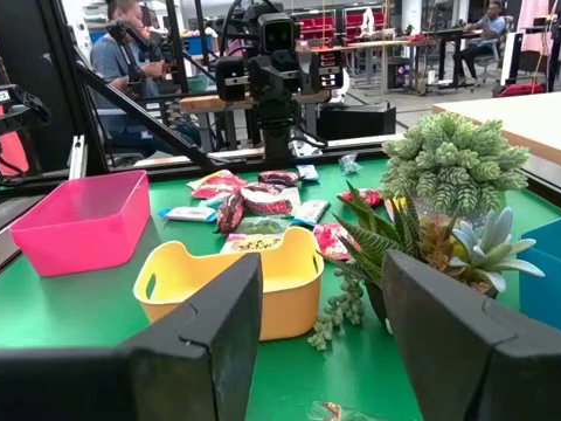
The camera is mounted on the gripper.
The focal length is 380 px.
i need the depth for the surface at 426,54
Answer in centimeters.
approx. 409 centimeters
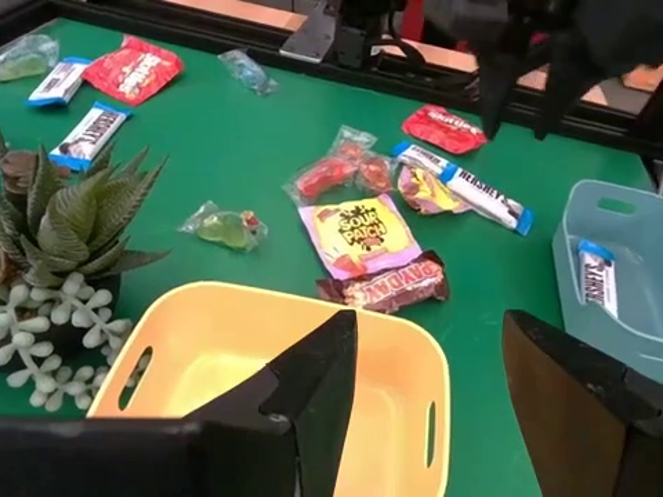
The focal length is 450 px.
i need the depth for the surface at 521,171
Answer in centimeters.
approx. 45 centimeters
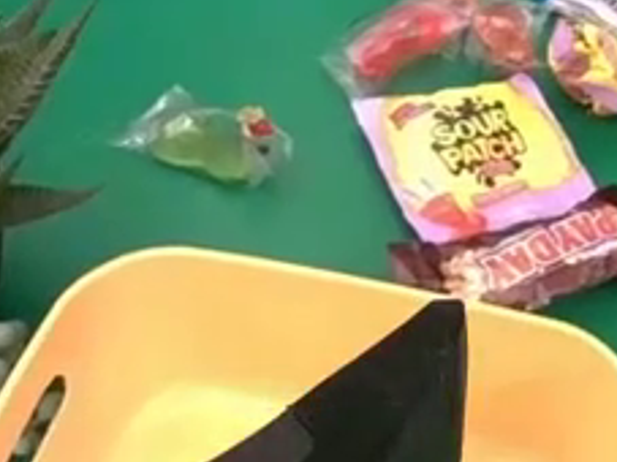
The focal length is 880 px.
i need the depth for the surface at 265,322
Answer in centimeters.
approx. 26 centimeters
